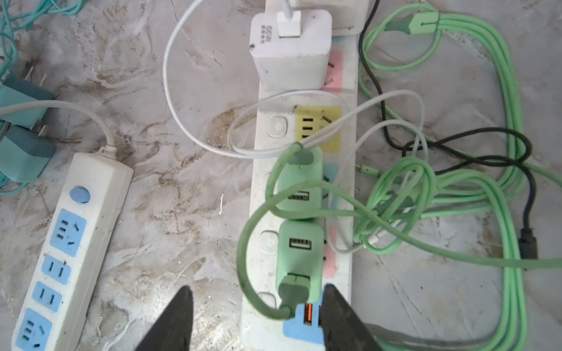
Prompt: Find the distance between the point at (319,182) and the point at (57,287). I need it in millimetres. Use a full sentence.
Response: The real-world distance between the point at (319,182) and the point at (57,287) is approximately 256 millimetres.

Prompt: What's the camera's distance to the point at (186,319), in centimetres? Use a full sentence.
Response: The point at (186,319) lies at roughly 8.7 centimetres from the camera.

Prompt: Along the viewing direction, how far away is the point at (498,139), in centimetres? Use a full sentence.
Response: The depth of the point at (498,139) is 20.8 centimetres.

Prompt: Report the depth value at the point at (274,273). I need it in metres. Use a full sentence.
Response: Relative to the camera, the point at (274,273) sits at a depth of 0.194 metres.

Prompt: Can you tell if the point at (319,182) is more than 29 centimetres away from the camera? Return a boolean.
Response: false

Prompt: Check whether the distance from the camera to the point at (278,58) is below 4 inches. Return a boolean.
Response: false

